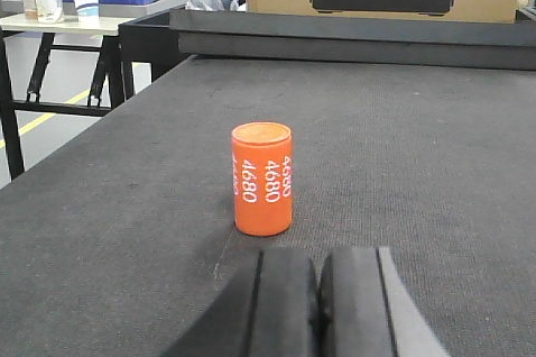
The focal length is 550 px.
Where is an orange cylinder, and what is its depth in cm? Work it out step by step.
Position in the image: (262, 177)
Opposite edges: (262, 122), (262, 236)
Size in pixels = 236 - 122 = 114 px
True size ≈ 8.9 cm
Distance = focal length · true size / size in pixels = 550 · 8.9 / 114 = 42.9 cm
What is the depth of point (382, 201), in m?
0.493
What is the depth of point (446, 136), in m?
0.649
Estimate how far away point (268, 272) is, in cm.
9.8
